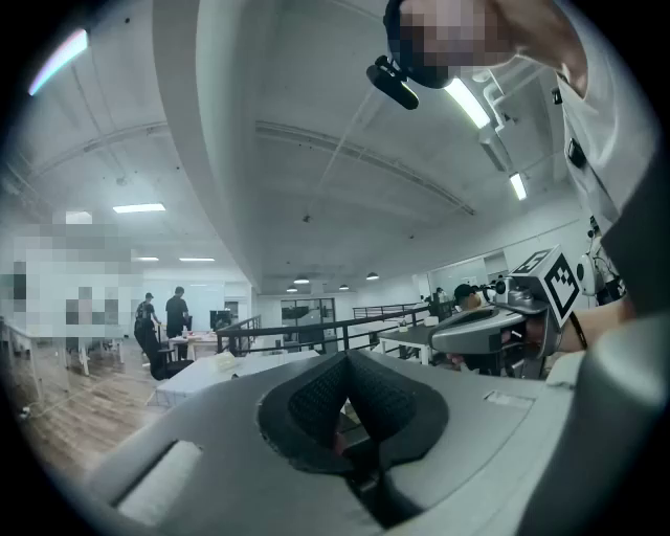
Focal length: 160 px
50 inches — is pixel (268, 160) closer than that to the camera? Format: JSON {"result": false}
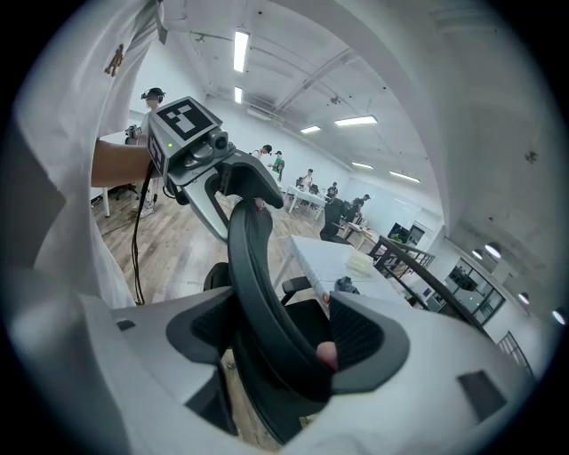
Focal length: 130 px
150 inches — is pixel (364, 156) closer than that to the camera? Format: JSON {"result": false}
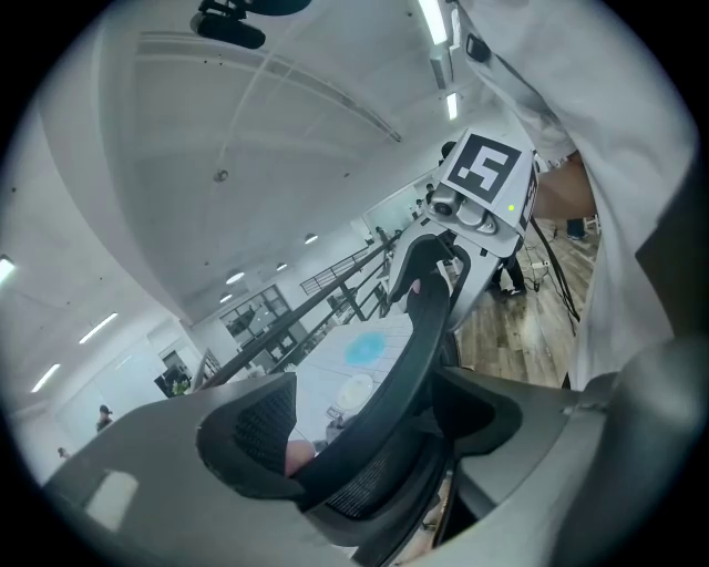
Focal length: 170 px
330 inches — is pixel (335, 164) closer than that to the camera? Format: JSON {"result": true}
